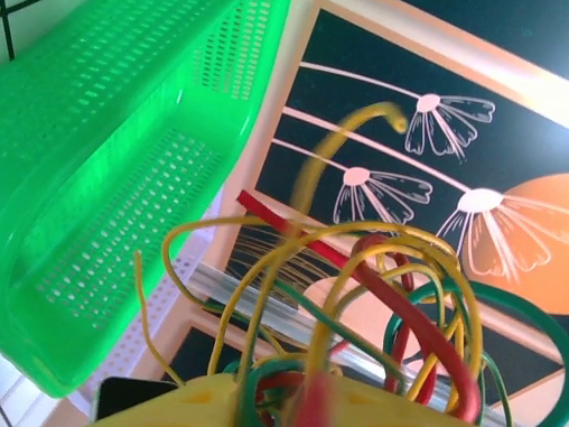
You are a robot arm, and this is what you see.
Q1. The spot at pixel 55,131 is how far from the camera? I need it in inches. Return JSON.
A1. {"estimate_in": 8.3}

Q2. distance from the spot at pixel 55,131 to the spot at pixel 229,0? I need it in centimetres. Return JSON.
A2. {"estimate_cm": 14.0}

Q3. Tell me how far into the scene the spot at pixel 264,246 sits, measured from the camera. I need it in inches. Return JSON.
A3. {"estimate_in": 32.2}

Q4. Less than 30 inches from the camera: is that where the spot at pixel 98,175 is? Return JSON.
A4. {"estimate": true}

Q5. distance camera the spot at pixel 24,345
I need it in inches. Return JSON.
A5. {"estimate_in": 8.9}

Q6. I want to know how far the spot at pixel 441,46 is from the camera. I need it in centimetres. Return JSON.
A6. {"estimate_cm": 50.5}

